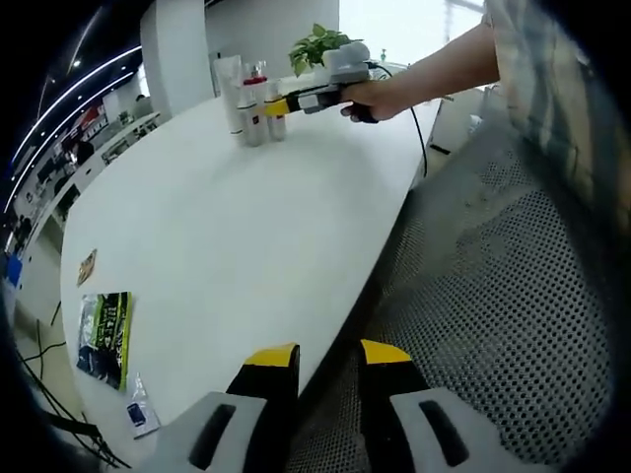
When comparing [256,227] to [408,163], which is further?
[408,163]

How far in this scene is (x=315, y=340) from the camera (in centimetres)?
14.6

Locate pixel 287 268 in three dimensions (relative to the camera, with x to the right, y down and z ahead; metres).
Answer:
(-0.034, 0.017, 0.183)

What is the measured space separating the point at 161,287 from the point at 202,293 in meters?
0.060

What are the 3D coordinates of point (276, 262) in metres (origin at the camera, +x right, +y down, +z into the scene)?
(-0.045, 0.012, 0.187)

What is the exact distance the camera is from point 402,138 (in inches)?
14.37

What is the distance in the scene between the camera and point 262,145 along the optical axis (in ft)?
1.106

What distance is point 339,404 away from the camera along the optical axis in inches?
4.61

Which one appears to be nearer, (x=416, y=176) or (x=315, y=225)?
(x=315, y=225)

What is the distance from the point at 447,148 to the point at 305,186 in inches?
96.96

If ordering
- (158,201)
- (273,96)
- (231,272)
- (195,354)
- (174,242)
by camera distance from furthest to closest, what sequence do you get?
(273,96) > (158,201) > (174,242) > (231,272) > (195,354)

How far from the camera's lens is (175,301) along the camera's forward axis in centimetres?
16.0

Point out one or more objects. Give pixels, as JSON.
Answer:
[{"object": "green packet", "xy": [105, 337]}]

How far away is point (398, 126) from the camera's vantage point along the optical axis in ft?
1.347

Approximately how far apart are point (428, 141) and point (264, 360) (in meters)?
0.487

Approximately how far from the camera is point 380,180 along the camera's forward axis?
0.869ft

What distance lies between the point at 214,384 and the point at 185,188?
28.5 centimetres

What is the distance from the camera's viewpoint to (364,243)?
0.200 meters
